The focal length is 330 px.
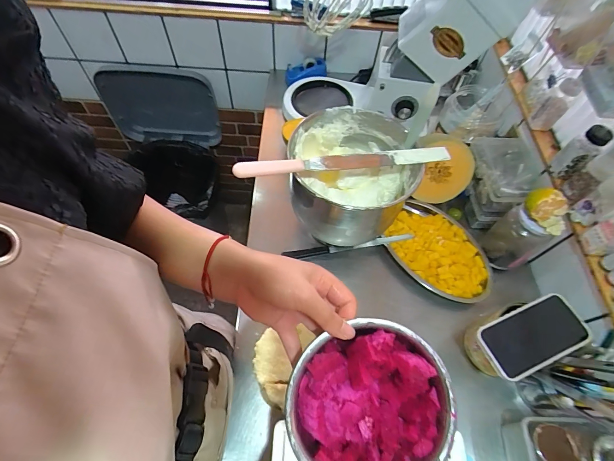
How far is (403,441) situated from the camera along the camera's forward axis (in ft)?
1.054

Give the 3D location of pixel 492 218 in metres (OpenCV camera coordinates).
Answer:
(0.400, -0.026, 0.707)

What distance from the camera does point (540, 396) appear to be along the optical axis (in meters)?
0.545

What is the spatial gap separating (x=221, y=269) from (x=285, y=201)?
3.869 ft

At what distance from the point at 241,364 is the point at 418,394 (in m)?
0.353

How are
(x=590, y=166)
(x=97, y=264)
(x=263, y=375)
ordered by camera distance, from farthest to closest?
1. (x=590, y=166)
2. (x=263, y=375)
3. (x=97, y=264)

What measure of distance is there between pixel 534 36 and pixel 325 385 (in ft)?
3.176

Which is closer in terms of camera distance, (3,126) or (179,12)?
(3,126)

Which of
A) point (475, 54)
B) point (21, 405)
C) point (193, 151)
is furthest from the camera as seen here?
point (193, 151)

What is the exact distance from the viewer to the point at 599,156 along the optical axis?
58.1 cm

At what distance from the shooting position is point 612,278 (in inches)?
21.37

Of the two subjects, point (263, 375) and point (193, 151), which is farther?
point (193, 151)

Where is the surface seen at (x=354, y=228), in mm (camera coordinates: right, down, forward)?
(82, -4, 567)

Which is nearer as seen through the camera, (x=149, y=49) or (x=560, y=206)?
(x=560, y=206)

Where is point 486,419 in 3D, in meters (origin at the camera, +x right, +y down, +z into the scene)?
(0.338, 0.356, 0.619)

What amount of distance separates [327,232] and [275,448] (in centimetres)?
33.7

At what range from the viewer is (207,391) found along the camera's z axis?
36.9 cm

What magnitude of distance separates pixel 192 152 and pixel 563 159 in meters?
1.099

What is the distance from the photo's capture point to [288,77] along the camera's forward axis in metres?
0.979

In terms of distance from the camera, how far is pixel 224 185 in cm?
147.3

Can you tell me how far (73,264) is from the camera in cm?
18.8

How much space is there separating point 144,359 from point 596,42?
78.4cm

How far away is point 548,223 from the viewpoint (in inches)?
22.24
